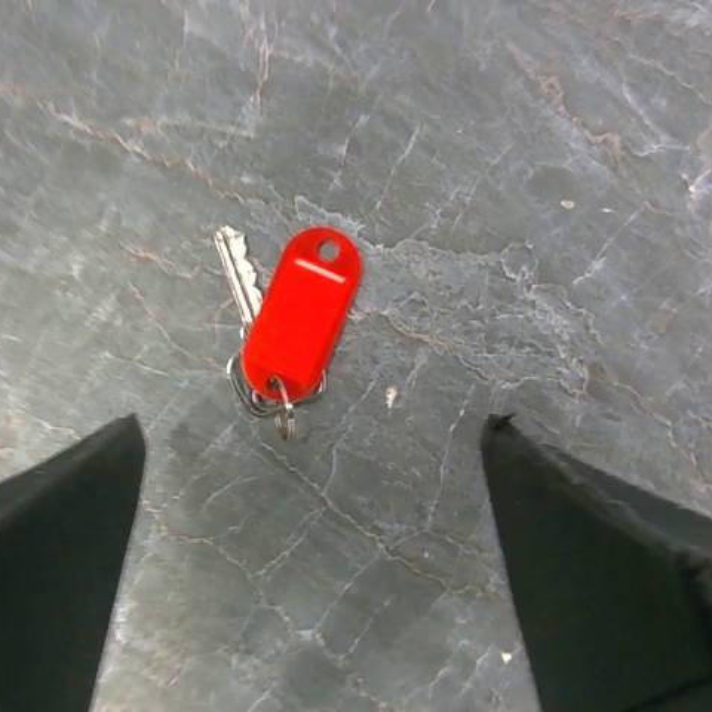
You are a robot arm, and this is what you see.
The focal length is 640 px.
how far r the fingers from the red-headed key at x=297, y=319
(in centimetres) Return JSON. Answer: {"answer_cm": 3.5}
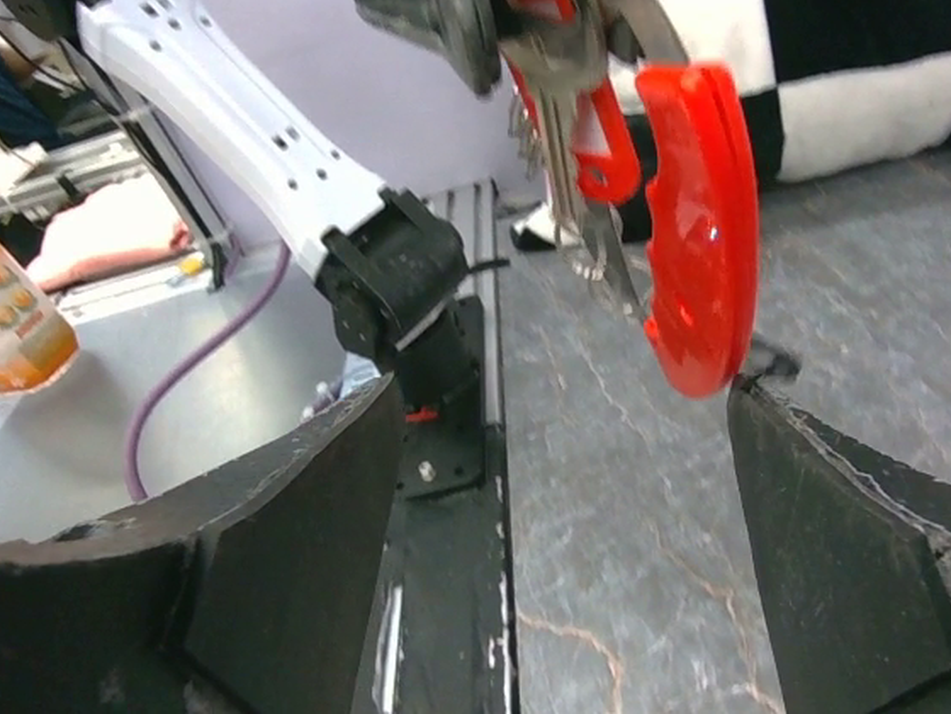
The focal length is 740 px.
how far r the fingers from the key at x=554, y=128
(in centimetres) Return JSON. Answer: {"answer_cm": 5.5}
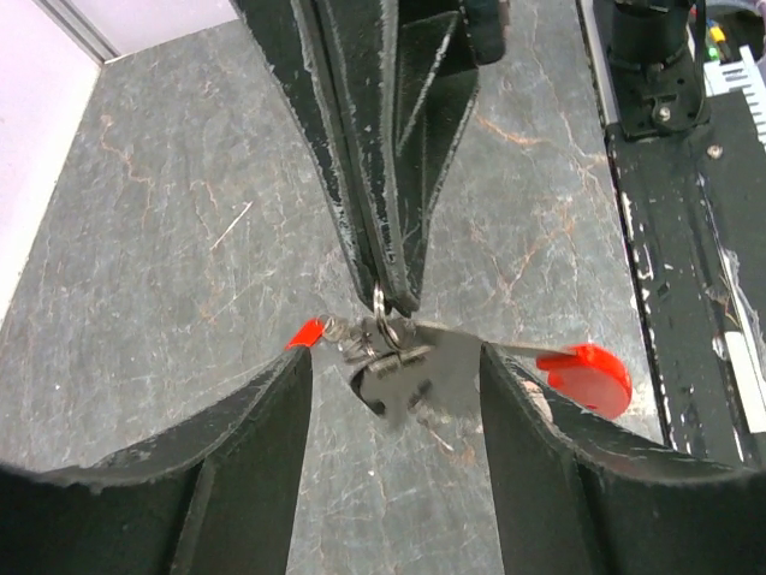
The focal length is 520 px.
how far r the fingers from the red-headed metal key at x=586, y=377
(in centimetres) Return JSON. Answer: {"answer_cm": 6.1}
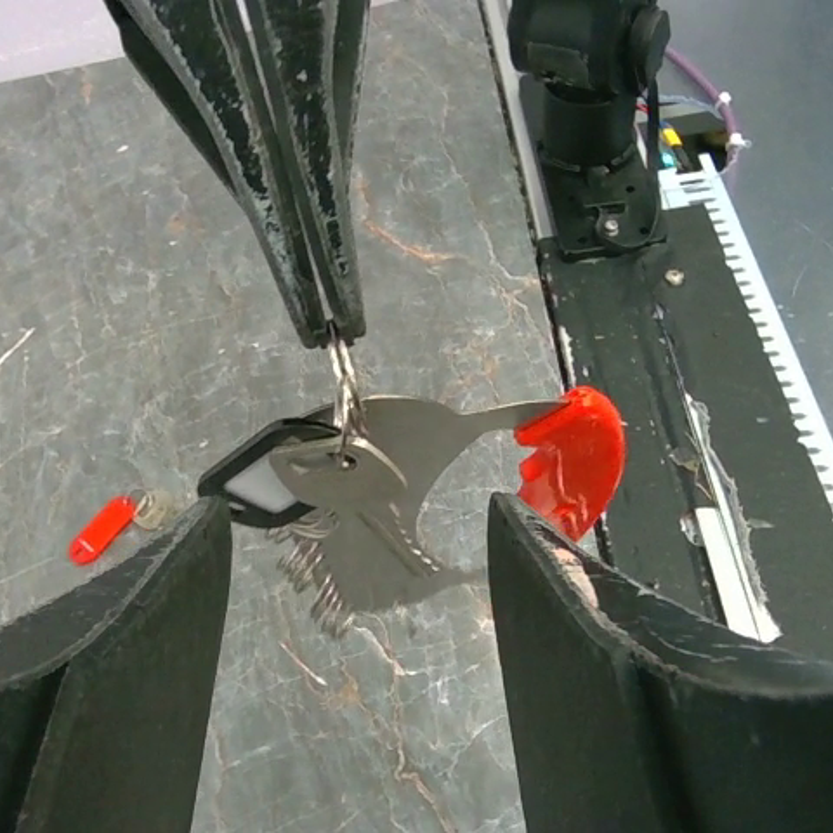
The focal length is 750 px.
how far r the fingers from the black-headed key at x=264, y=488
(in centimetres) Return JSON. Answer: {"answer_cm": 2.2}
